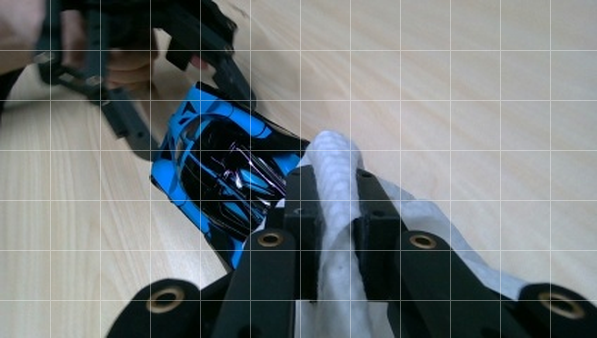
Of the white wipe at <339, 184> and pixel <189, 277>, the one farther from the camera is pixel <189, 277>.
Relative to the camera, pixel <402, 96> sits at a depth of 20.8 cm.
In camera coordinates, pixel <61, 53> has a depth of 15.8 cm.
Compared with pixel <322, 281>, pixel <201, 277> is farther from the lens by 8.3 cm.
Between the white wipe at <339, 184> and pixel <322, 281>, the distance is 2.9 cm.
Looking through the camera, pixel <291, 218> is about 7.3 cm away.
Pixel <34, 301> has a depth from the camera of 17.1 cm.
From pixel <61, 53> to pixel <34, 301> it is 13.8 cm.
